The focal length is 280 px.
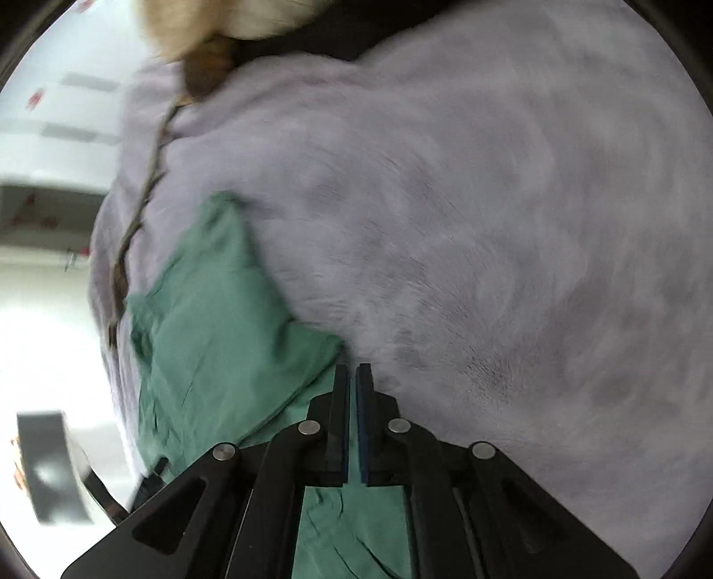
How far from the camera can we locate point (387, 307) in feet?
0.440

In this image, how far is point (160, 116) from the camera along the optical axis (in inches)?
14.89

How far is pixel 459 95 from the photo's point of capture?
0.114 meters

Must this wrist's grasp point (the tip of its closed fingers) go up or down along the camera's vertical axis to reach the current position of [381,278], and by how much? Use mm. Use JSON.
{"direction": "up", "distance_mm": 49}

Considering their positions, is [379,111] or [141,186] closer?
[379,111]

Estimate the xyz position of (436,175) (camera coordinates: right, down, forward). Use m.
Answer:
(0.042, -0.062, 0.120)

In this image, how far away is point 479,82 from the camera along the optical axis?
107 millimetres

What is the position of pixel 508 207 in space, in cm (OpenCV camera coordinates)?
(7.0, -4.2, 10.1)

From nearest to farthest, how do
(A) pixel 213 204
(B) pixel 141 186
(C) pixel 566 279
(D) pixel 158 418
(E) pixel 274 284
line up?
(C) pixel 566 279
(E) pixel 274 284
(A) pixel 213 204
(D) pixel 158 418
(B) pixel 141 186

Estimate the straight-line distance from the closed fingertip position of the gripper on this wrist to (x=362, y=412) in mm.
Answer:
42

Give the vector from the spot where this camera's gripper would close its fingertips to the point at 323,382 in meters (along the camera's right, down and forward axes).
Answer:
(-0.017, 0.009, 0.023)

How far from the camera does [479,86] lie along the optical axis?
4.21 inches

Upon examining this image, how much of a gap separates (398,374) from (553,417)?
7.7cm

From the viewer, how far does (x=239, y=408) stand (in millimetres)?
198

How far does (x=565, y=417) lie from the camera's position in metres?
0.081

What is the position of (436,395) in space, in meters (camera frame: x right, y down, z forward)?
(0.039, 0.042, 0.117)

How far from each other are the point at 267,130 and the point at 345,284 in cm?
16.5

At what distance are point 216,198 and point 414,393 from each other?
0.239m

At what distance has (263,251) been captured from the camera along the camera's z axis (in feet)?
0.637

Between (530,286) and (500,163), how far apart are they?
0.059 meters

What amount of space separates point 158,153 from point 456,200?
56.9 centimetres

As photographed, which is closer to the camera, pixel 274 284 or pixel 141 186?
pixel 274 284

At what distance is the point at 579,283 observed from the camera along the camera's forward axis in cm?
8.3

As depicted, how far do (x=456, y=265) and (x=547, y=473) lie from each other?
0.346ft

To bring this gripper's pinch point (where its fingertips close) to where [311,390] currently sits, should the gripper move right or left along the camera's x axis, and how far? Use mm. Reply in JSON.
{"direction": "left", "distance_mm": 24}

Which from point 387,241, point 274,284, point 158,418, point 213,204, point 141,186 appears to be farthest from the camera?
point 141,186

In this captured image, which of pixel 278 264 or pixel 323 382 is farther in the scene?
pixel 278 264
